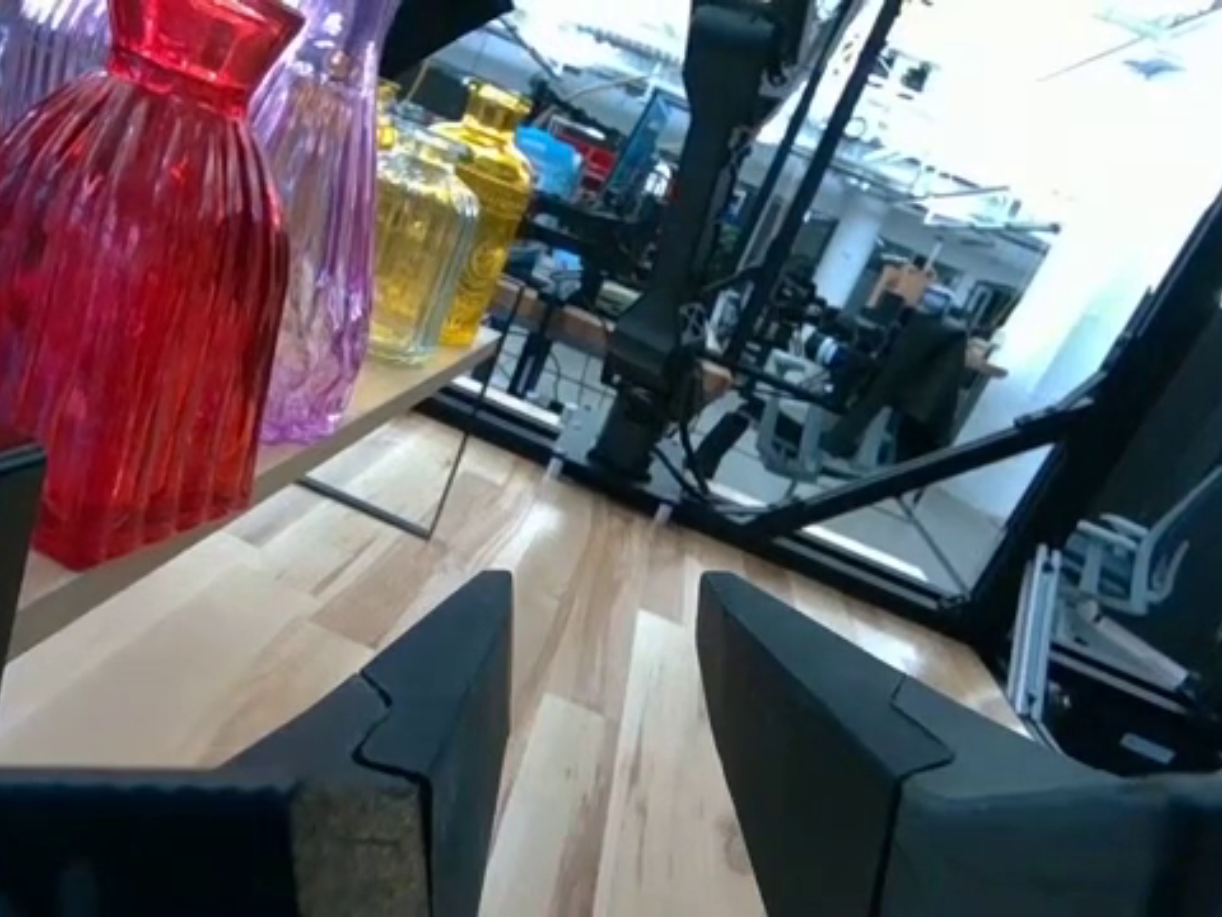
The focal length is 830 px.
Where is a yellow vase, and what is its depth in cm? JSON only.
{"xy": [495, 169], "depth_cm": 39.0}
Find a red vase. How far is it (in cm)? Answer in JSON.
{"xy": [105, 332], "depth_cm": 15.3}
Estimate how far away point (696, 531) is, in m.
0.761
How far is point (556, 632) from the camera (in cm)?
50.1
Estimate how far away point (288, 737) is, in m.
0.064
